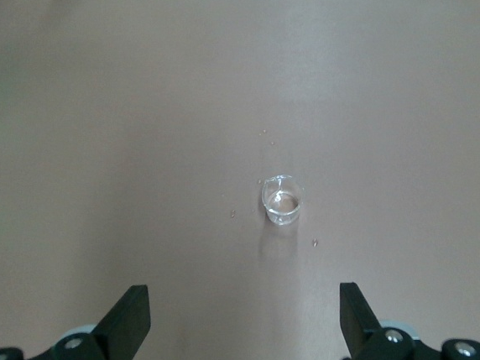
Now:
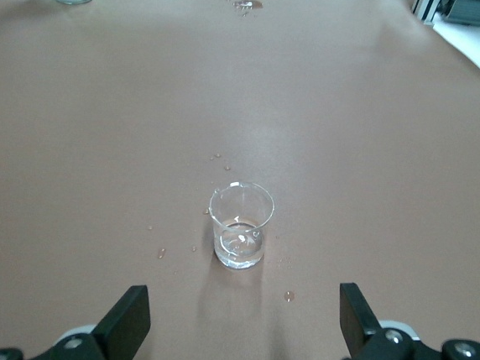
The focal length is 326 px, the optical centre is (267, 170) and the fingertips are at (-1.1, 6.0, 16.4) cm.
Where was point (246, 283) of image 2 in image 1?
[287, 234]
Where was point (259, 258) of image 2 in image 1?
[296, 217]
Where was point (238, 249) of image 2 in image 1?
[282, 213]
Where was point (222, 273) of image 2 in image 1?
[272, 227]
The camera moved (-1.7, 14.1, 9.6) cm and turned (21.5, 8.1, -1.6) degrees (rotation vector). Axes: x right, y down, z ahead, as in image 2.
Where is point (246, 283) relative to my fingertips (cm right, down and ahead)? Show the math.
Match in image 1: (287, 234)
Lens distortion: small
Corrected for the turn = (287, 234) rotated by (-21.5, -8.1, 1.6) degrees = (236, 379)
Disparity in y = 379 − 283 = 96 px
Pixels from centre = 379 − 170 = 209 px
Depth = (focal length × move down − pixels from centre × move ahead) ÷ disparity = (326 × 14.1 − 209 × 9.6) ÷ 96 = (4596.6 − 2006.4) ÷ 96 = 2590.2 ÷ 96 = 27.0 cm
Right of the camera = (x − centre x) × depth ÷ focal length = (246 − 267) × 27.0 ÷ 326 = -1.7 cm
Down from the camera = (y − centre y) × depth ÷ focal length = (283 − 170) × 27.0 ÷ 326 = 9.4 cm
Offset = (right, down, depth) − fingertips = (-1.7, 9.4, 27.0) − (-1.1, 6.0, 16.4) = (-0.6, 3.4, 10.6) cm
Between the fingers? no
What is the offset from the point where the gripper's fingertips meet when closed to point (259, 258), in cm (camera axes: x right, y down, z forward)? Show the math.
Match in image 1: (296, 217)
Lens distortion: small
Corrected for the turn = (296, 217) rotated by (-21.5, -8.1, 1.6) degrees = (247, 356)
Disparity in y = 356 − 258 = 98 px
Pixels from centre = 356 − 170 = 186 px
Depth = (focal length × move down − pixels from centre × move ahead) ÷ disparity = (326 × 14.1 − 186 × 9.6) ÷ 98 = (4596.6 − 1785.6) ÷ 98 = 2811 ÷ 98 = 28.7 cm
Right of the camera = (x − centre x) × depth ÷ focal length = (259 − 267) × 28.7 ÷ 326 = -0.7 cm
Down from the camera = (y − centre y) × depth ÷ focal length = (258 − 170) × 28.7 ÷ 326 = 7.7 cm
Offset = (right, down, depth) − fingertips = (-0.7, 7.7, 28.7) − (-1.1, 6.0, 16.4) = (0.4, 1.7, 12.3) cm
Between the fingers? no
